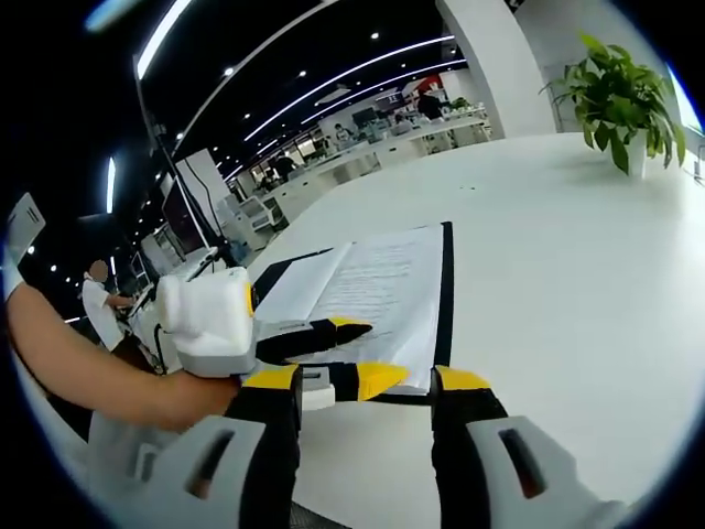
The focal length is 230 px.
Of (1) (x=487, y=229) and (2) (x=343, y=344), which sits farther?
(1) (x=487, y=229)

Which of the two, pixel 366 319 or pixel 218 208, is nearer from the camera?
pixel 366 319

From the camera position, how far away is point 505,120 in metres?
1.79

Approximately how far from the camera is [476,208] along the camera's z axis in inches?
15.61

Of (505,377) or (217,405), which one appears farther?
(505,377)

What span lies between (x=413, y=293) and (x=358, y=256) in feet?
0.52

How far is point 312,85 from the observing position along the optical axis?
3946 millimetres

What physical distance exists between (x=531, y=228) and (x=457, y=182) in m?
0.31

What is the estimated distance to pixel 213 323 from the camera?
130mm

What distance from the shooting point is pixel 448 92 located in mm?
4703

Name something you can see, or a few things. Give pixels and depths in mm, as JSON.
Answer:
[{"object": "folder", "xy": [446, 287], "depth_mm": 273}]

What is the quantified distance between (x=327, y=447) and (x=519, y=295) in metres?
0.25

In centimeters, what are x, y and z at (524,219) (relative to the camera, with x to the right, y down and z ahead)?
(26.5, -8.1, 30.5)

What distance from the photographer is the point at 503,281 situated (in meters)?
0.24

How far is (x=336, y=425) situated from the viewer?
18.5 cm

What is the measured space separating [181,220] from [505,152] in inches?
43.08

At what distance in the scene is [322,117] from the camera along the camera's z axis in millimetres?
5176

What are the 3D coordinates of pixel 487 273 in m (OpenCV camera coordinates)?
(0.157, 0.005, 0.260)
